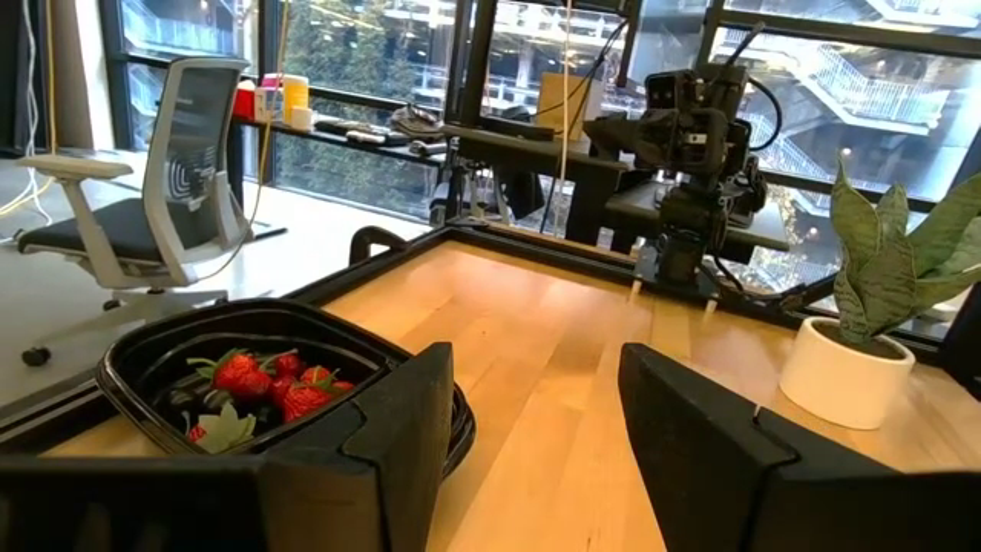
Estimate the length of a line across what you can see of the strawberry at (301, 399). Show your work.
Real size ≈ 2.7 cm
Opposite edges: (284, 408), (322, 389)
Size in pixels = sqrt((322 - 284)^2 + (408 - 389)^2) = 42 px
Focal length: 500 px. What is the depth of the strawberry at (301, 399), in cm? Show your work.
Depth = focal length * real size / size in pixels = 500 * 2.7 / 42 = 32.1 cm
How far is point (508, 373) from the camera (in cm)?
46.1
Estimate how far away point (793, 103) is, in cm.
289.8
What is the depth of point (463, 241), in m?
0.824
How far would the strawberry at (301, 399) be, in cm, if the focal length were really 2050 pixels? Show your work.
Depth = focal length * real size / size in pixels = 2050 * 2.7 / 42 = 131.8 cm
